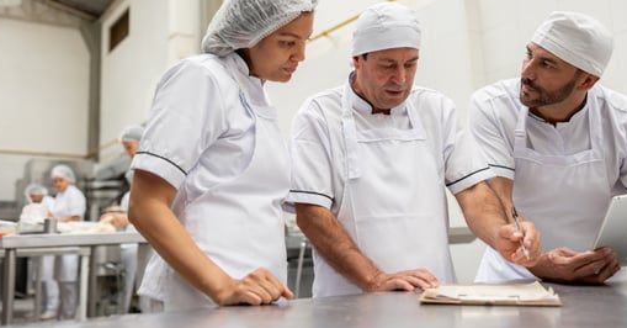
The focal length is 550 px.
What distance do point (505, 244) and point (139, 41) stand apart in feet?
21.8

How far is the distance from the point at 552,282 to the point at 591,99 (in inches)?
22.1

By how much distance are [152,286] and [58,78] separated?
8425mm

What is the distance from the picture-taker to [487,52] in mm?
3013

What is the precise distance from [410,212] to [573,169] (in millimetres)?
492

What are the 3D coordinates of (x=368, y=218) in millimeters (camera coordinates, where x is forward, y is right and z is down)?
(1334, 132, 131)

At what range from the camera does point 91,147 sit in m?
8.50

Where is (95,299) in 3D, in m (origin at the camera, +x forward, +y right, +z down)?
(3.88, -1.54, 0.95)

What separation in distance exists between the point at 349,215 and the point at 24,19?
8.55m

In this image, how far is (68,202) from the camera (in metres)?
5.28

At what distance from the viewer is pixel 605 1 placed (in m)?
2.45

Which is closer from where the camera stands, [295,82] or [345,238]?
[345,238]

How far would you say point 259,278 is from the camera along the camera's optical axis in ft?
2.87

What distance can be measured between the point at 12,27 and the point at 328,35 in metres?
6.26

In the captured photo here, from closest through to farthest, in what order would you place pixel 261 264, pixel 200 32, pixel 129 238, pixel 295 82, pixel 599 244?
pixel 261 264
pixel 599 244
pixel 129 238
pixel 295 82
pixel 200 32

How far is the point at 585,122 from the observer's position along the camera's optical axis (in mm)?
1536

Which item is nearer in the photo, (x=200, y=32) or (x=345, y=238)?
(x=345, y=238)

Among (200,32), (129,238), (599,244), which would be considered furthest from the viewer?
(200,32)

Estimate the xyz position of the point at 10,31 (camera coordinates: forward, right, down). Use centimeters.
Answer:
(815, -456, -199)

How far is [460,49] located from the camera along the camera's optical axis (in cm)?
301

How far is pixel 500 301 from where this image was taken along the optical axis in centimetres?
83

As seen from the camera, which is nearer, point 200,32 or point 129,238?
point 129,238

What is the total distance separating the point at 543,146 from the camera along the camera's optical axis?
5.05 ft
